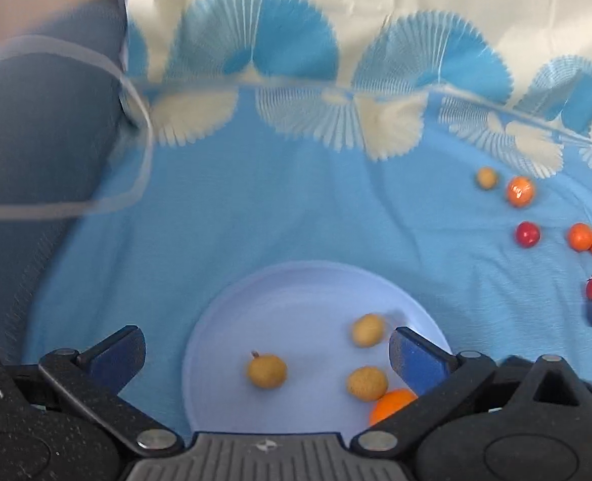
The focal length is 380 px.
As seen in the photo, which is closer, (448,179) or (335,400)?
(335,400)

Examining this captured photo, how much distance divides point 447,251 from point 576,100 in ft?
1.645

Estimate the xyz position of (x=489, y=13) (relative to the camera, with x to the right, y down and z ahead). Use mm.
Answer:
(326, -370, 477)

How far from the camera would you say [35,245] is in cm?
25.8

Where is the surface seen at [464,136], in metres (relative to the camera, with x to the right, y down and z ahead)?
(0.253, -0.154, 0.507)

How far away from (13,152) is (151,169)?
18.4 centimetres

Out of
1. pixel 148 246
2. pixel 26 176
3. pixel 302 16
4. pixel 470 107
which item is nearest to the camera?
pixel 26 176

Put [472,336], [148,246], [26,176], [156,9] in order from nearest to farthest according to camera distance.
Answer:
[26,176] < [472,336] < [148,246] < [156,9]

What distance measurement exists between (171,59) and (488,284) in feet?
1.604

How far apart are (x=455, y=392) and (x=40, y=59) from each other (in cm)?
44.6

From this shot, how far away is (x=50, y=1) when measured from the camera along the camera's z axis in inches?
21.36

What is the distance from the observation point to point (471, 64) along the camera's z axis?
0.514 metres

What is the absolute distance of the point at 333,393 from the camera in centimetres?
25.4

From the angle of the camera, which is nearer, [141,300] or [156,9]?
[141,300]

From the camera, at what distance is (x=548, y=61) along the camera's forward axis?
19.14 inches

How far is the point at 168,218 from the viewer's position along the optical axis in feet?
1.170

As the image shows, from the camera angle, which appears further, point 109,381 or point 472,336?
point 472,336

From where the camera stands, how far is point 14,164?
9.22 inches

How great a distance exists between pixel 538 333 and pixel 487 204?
180 millimetres

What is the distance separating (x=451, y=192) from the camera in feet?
1.410

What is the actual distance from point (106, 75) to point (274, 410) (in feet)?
1.382

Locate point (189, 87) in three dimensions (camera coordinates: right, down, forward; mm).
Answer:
(-153, -224, 503)

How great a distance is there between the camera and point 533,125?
55.5 cm
